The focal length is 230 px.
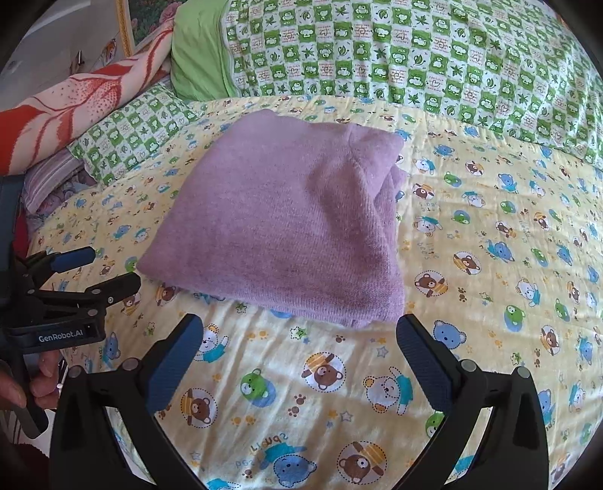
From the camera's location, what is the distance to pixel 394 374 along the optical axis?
0.421ft

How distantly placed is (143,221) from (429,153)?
43.4 centimetres

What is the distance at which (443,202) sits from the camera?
0.789 feet

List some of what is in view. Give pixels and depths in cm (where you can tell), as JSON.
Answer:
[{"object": "yellow bear-print bed cover", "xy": [490, 234], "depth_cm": 18.9}, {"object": "folded purple knit garment", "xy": [286, 219], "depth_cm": 16.2}, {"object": "large green-checked pillow", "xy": [415, 57]}]

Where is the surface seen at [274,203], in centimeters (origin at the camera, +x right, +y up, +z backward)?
(-1.9, 3.4, -17.2)

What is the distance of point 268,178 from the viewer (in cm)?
19.2

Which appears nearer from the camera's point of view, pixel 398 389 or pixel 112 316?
pixel 398 389

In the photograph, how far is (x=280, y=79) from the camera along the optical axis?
0.43m

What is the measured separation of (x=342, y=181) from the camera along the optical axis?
0.17 m

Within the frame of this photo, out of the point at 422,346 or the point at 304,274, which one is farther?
the point at 304,274

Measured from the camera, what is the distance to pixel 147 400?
4.9 cm

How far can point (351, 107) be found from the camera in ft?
1.22

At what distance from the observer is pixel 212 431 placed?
0.367 ft

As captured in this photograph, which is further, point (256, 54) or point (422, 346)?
point (256, 54)

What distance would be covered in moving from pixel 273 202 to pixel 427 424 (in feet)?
0.63

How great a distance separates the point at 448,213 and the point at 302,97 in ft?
1.28

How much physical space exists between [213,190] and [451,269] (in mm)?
224

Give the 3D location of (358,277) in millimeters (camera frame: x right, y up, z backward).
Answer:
(35, -17, -132)
